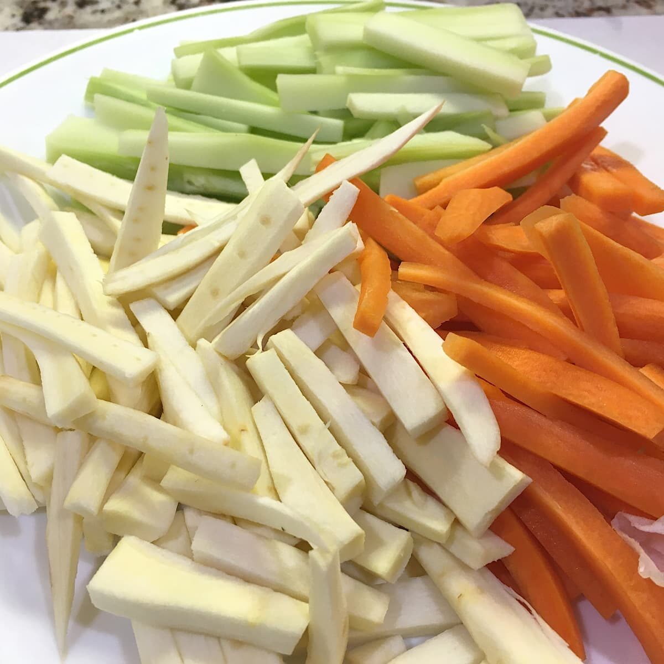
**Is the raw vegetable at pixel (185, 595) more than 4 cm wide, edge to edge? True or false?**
False

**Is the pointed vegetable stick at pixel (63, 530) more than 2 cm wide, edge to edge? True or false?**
False

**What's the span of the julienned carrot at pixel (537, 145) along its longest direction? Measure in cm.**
8

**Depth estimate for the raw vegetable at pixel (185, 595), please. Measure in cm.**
25

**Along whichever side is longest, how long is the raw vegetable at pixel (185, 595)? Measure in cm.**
6

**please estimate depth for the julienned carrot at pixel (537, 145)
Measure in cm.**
33

